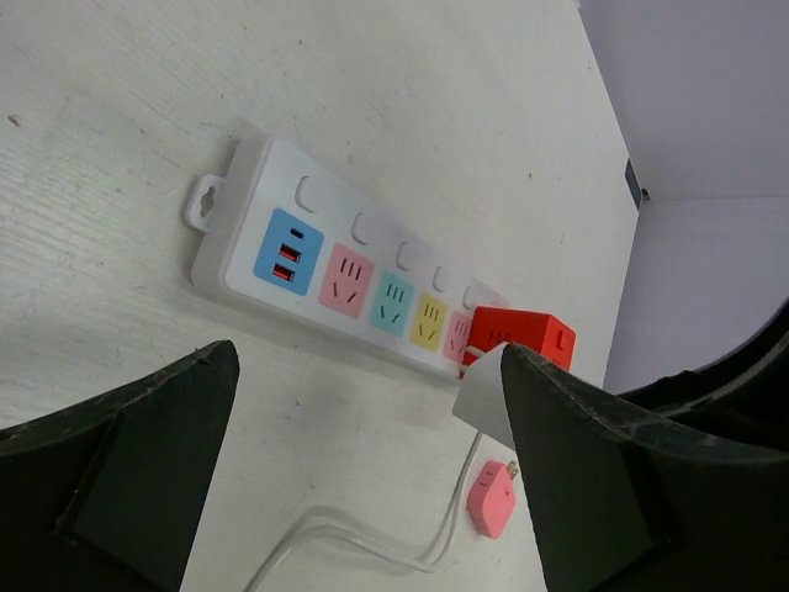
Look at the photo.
When the plug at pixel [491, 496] and the white power strip are slid together sideways, which edge of the plug makes contact, left or right?
(a) right
(b) left
Answer:
(b) left
Which of the two gets the larger horizontal pixel coordinate, the white power strip or the plug?
(a) the white power strip
(b) the plug
Answer:
(b) the plug
If the white power strip were perfectly sharp in this shot, would any blur on the plug come from it being behind the focus or in front of the focus?
(a) in front of the focus
(b) behind the focus
Answer:
(b) behind the focus
Pulled directly away from the camera, would the plug lead the way ahead of the white power strip?
(a) yes
(b) no
Answer:
(a) yes
